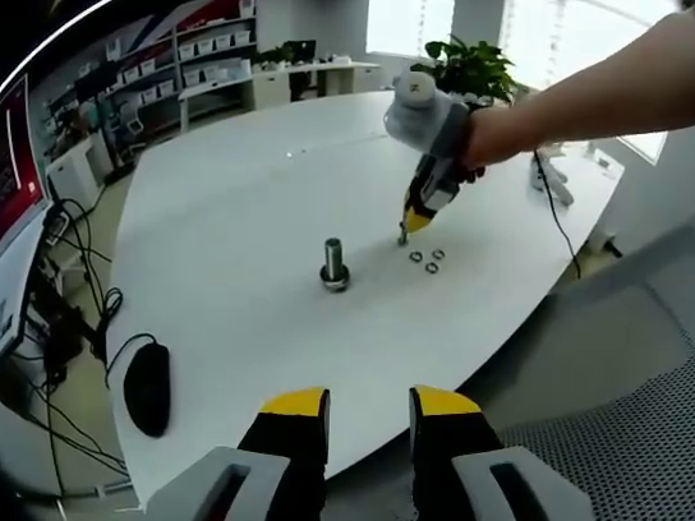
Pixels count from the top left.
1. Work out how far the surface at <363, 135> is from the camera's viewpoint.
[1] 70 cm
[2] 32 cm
1
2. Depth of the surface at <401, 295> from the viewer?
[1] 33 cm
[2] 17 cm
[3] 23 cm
1
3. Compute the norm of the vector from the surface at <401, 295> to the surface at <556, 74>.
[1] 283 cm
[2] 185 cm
1
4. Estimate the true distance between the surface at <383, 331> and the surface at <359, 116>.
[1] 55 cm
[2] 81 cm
2
